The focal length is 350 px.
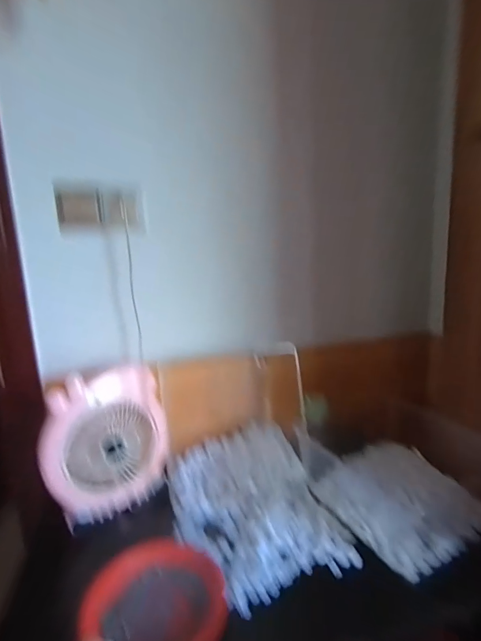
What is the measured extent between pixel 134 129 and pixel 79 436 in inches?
25.49

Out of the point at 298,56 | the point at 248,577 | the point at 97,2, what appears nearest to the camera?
the point at 248,577

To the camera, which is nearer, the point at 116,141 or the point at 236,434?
the point at 116,141

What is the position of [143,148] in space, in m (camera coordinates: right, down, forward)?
(-0.211, -0.373, 0.756)

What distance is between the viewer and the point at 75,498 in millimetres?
694

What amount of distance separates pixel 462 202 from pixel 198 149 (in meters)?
0.567

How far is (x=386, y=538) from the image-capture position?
0.621 meters

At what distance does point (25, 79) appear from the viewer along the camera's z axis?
0.664 meters

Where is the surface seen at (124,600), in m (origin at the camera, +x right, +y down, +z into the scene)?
(-0.176, 0.425, 0.529)

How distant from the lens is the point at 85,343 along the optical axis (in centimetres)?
84.2

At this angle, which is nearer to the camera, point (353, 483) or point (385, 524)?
point (385, 524)

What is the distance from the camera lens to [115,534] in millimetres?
721

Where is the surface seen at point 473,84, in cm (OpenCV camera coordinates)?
(41.4, -41.9, 61.9)

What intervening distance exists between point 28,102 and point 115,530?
0.867 metres

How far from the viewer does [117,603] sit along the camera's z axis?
1.720 feet

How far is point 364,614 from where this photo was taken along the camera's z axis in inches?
23.97

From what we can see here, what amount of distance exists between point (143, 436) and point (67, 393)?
0.188m

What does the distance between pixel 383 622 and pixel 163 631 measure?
14.66 inches

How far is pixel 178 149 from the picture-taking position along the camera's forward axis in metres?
0.792

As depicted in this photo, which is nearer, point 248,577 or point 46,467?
point 248,577

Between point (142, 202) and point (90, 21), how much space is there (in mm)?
320

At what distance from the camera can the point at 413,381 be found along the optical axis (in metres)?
1.112

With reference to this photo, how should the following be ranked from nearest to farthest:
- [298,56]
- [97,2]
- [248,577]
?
[248,577] < [97,2] < [298,56]
